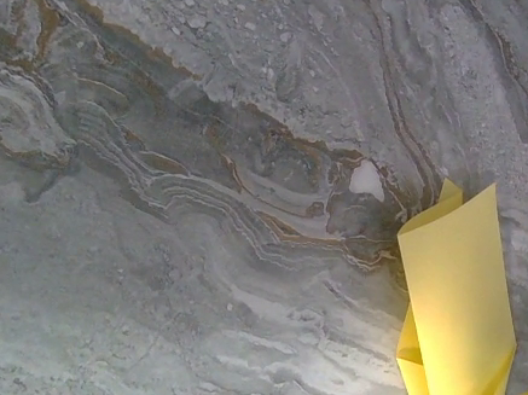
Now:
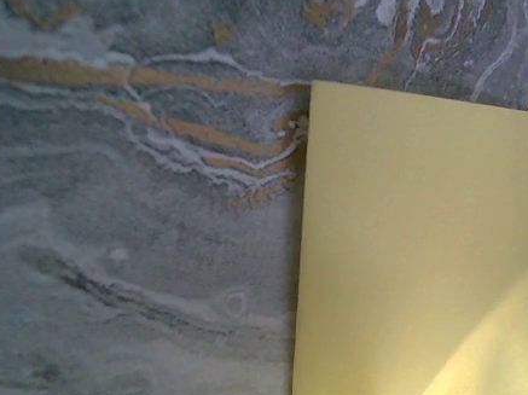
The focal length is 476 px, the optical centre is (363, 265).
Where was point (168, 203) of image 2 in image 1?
[350, 272]
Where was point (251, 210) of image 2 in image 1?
[368, 276]
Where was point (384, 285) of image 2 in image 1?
[409, 305]
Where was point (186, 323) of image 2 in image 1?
[352, 306]
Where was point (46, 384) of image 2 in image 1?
[323, 315]
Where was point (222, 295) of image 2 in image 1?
[361, 300]
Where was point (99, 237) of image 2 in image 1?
[336, 279]
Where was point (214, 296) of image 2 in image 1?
[359, 300]
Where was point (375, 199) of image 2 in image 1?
[404, 275]
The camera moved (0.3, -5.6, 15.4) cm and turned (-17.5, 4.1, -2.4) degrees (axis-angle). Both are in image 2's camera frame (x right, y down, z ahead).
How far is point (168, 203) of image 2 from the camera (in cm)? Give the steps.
Same point in image 1: (350, 272)
Lens distortion: small
Corrected for the turn = (350, 272) rotated by (17.5, -4.1, 2.4) degrees = (317, 121)
Shift in x = 317 - 168 = 149 px
Pixels from centre = 317 - 363 = -46 px
Depth = (focal length × move right - pixels from centre × move ahead) / shift = (476 × 0.3 - (-46) × 15.4) / 149 = (142.8 - (-708.4)) / 149 = 851.2 / 149 = 5.7 cm
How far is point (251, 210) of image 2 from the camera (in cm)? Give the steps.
Same point in image 1: (368, 276)
Lens distortion: small
Corrected for the turn = (368, 276) rotated by (17.5, -4.1, 2.4) degrees = (336, 126)
Shift in x = 336 - 251 = 85 px
Pixels from centre = 336 - 363 = -27 px
Depth = (focal length × move right - pixels from centre × move ahead) / shift = (476 × 0.3 - (-27) × 15.4) / 85 = (142.8 - (-415.8)) / 85 = 558.6 / 85 = 6.6 cm
